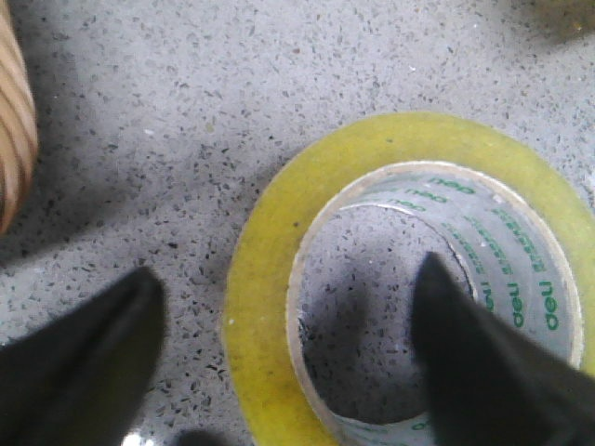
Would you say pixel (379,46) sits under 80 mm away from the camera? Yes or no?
No.
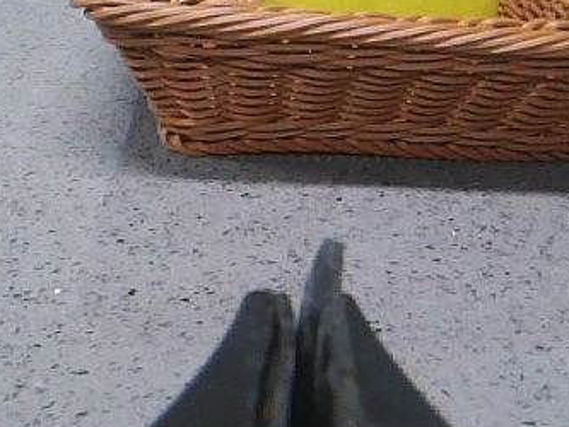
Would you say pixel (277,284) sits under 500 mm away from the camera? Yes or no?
Yes.
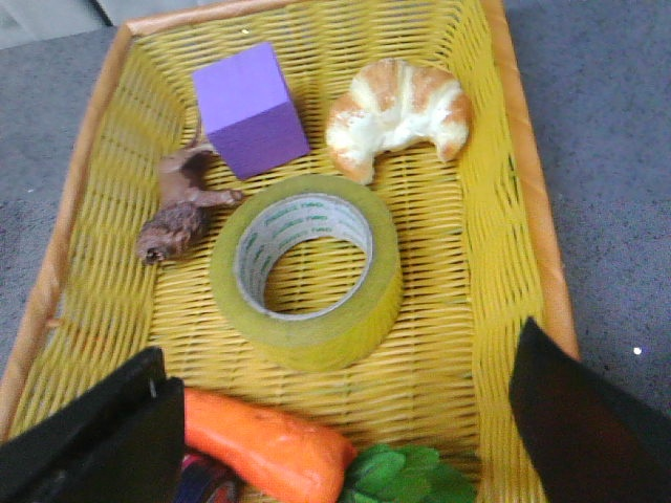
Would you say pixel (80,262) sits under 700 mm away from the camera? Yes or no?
Yes.
